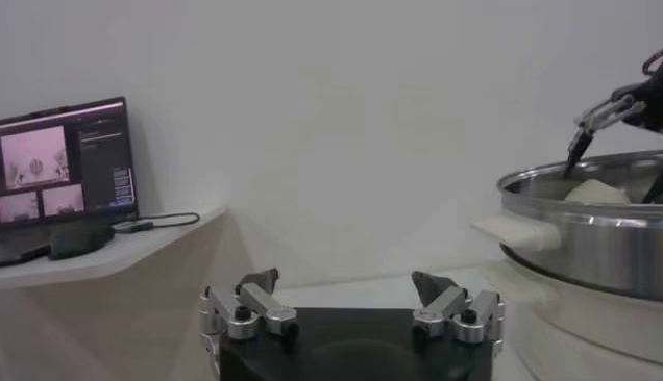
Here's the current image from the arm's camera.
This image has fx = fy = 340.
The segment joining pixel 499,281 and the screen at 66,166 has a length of 87 cm.
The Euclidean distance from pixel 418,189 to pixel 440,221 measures 8 cm.
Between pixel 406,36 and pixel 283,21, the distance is 25 cm.
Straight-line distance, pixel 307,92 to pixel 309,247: 33 cm.
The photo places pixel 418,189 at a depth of 70 cm.
